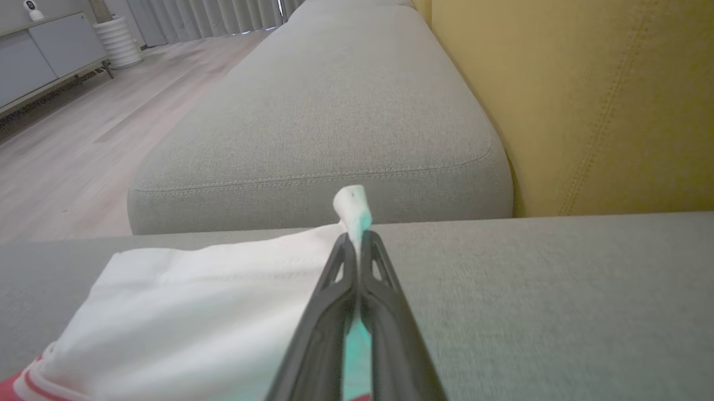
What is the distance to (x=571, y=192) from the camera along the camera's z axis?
13.67 inches

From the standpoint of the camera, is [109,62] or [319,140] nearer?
[319,140]

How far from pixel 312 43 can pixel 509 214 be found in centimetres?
64.1

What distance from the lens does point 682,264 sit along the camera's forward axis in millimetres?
192

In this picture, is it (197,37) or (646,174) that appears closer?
(646,174)

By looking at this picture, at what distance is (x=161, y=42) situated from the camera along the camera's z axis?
10.985 ft

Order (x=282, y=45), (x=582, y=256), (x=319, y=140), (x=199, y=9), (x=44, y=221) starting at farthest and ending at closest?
(x=199, y=9), (x=44, y=221), (x=282, y=45), (x=319, y=140), (x=582, y=256)

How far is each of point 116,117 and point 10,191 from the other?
66.2 cm

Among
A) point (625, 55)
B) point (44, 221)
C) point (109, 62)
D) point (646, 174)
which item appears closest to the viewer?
point (625, 55)

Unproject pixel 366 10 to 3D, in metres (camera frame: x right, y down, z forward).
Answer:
(0.032, -0.660, 1.105)

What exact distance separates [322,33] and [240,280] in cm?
82.5

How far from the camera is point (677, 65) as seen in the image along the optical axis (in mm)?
240

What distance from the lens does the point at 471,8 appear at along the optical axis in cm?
62.4

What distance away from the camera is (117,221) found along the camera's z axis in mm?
948

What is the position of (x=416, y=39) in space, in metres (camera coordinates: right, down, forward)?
(0.142, -0.388, 0.766)

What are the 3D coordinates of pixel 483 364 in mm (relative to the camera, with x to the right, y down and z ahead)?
(63, 82, 151)

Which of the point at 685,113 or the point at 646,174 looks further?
the point at 646,174

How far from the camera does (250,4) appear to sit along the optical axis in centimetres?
311.3

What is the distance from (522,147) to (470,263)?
0.272 m

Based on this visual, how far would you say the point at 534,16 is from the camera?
366mm

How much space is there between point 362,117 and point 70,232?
103.6 centimetres

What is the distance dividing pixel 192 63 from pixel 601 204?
9.383 feet

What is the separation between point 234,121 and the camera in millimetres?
484
